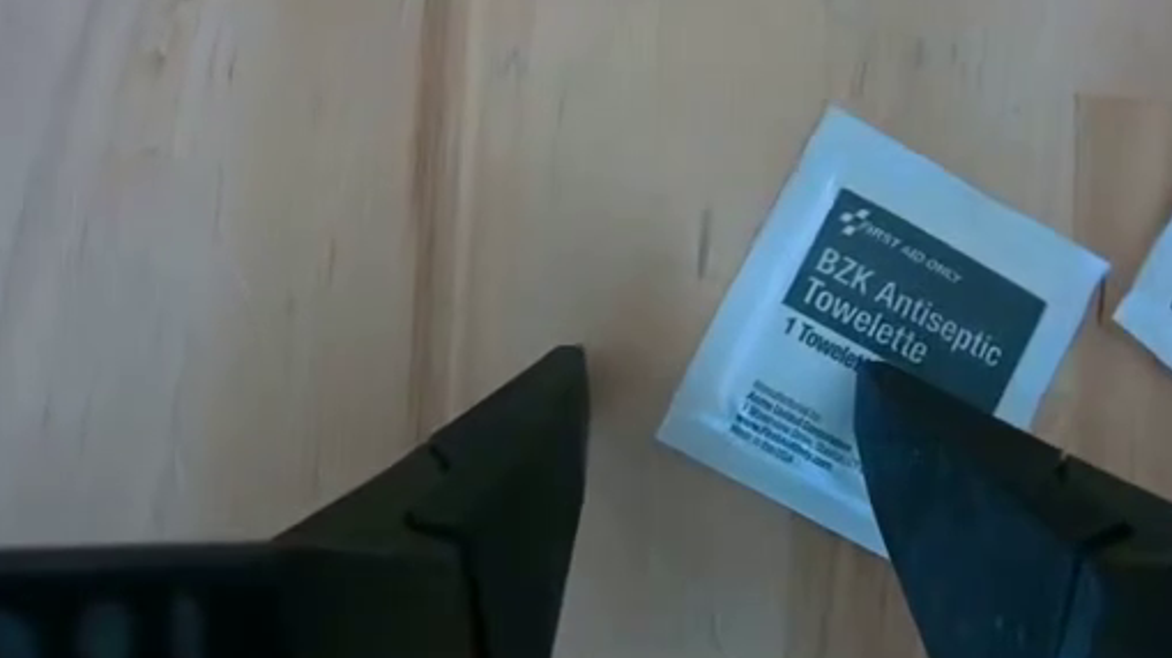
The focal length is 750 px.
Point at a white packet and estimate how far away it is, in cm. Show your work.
Pixel: (903, 274)
Endpoints: (797, 510), (969, 187)
Size in pixels = sqrt((969 - 797)^2 + (510 - 187)^2) = 366 px
Real size ≈ 4.8 cm
Distance from the camera = focal length * real size / size in pixels = 750 * 4.8 / 366 = 9.8 cm
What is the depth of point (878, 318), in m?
0.096
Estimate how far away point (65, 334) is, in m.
0.087
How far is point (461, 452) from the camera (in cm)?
7.3
